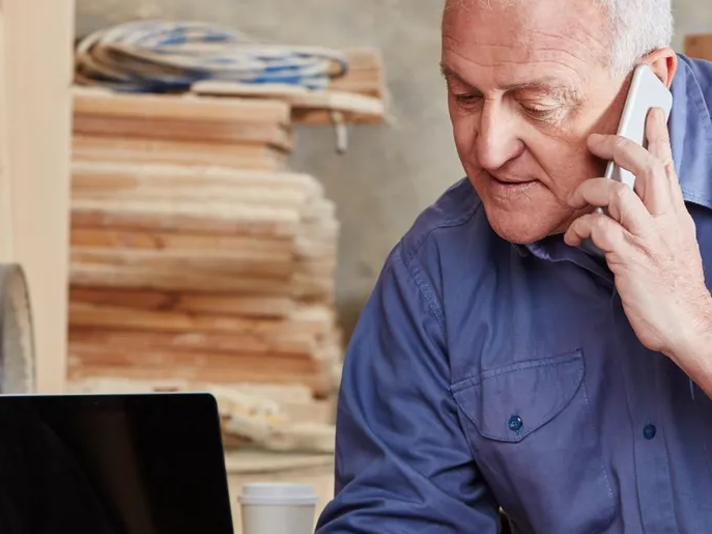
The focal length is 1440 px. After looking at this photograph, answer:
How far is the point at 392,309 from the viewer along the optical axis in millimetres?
1872

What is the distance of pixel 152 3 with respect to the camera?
482 centimetres

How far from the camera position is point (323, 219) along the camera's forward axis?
4.62 meters

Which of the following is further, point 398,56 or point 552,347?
point 398,56

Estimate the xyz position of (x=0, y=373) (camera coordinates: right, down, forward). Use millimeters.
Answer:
(-720, 217, 2987)

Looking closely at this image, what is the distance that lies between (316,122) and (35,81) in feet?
2.92

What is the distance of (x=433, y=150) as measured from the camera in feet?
15.5

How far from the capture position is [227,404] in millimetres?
4547

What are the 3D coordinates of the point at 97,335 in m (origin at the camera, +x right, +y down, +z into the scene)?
(-0.83, 0.22, 4.70)

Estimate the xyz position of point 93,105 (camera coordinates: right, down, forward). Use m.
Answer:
(-0.83, -0.51, 4.64)

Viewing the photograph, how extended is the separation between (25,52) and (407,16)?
1.22 m

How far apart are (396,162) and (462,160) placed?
3009mm

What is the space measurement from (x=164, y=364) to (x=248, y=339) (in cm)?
29

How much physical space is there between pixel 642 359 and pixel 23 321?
5.67 ft

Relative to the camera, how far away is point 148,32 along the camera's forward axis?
15.4ft

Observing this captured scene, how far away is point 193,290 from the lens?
464 centimetres

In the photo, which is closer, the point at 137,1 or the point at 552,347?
the point at 552,347

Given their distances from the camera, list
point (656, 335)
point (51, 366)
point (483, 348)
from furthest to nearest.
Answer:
point (51, 366) > point (483, 348) > point (656, 335)

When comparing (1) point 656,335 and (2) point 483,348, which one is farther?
(2) point 483,348

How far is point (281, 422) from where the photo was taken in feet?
14.9

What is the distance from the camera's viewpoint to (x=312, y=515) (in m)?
2.21

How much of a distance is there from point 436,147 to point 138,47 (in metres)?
1.01

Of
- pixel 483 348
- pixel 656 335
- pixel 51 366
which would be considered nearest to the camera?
pixel 656 335
